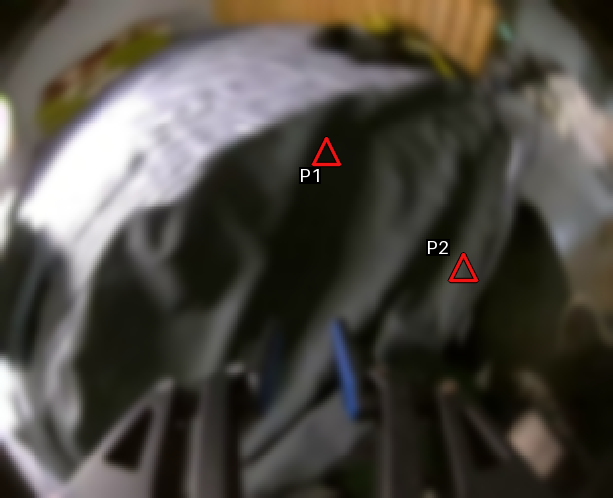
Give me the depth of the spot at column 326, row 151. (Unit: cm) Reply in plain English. It's 23.7 cm away.
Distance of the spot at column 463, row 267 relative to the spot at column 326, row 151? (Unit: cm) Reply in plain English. roughly 18.3 cm
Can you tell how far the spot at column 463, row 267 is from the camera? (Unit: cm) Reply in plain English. I'd say 18.6 cm.
